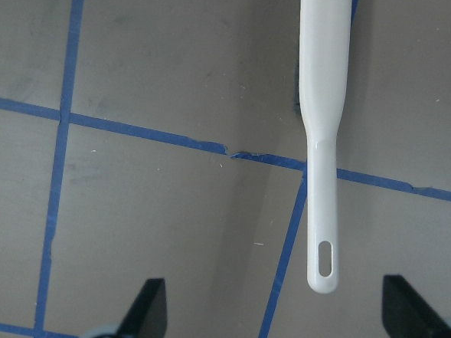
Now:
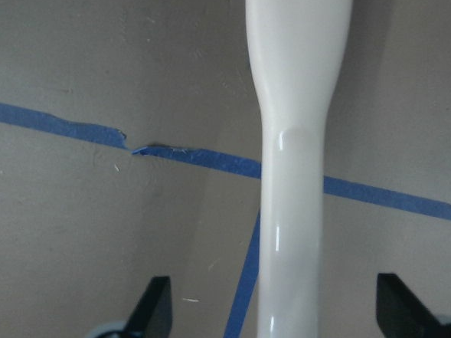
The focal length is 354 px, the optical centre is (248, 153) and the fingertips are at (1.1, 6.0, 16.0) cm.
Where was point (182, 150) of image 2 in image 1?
[257, 155]
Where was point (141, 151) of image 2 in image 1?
[235, 156]
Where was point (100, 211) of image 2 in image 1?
[210, 191]
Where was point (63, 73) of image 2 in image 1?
[197, 115]
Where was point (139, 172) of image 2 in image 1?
[233, 168]
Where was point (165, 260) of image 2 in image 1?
[245, 219]
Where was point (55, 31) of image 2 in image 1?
[194, 94]
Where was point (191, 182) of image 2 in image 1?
[261, 173]
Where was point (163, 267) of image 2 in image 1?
[244, 223]
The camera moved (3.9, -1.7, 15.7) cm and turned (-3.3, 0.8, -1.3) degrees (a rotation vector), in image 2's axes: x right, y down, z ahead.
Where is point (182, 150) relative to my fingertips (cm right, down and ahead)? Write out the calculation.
Match in image 1: (257, 155)
Lens distortion: small
Without the rotation = (257, 155) rotated by (3.3, -0.8, 1.3) degrees = (252, 135)
Parallax in x = 252 - 182 = 70 px
Pixels from centre = 252 - 248 = 4 px
Depth = (focal length * move right - pixels from centre * move ahead) / parallax = (354 * 3.9 - 4 * 15.7) / 70 = (1380.6 - 62.8) / 70 = 1317.8 / 70 = 18.8 cm
Right of the camera = (x - centre x) * depth / focal length = (182 - 248) * 18.8 / 354 = -3.5 cm
Down from the camera = (y - centre y) * depth / focal length = (150 - 153) * 18.8 / 354 = -0.2 cm
From the fingertips = (right, down, depth) - fingertips = (-3.5, -0.2, 18.8) - (1.1, 6.0, 16.0) = (-4.6, -6.2, 2.8) cm
Between the fingers? no
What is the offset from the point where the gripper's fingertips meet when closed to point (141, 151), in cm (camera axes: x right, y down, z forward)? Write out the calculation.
Match in image 1: (235, 156)
Lens distortion: small
Without the rotation = (235, 156) rotated by (3.3, -0.8, 1.3) degrees = (230, 135)
Parallax in x = 230 - 141 = 89 px
Pixels from centre = 230 - 248 = -18 px
Depth = (focal length * move right - pixels from centre * move ahead) / parallax = (354 * 3.9 - (-18) * 15.7) / 89 = (1380.6 - (-282.6)) / 89 = 1663.2 / 89 = 18.7 cm
Right of the camera = (x - centre x) * depth / focal length = (141 - 248) * 18.7 / 354 = -5.7 cm
Down from the camera = (y - centre y) * depth / focal length = (151 - 153) * 18.7 / 354 = -0.1 cm
From the fingertips = (right, down, depth) - fingertips = (-5.7, -0.1, 18.7) - (1.1, 6.0, 16.0) = (-6.8, -6.1, 2.7) cm
Between the fingers? no
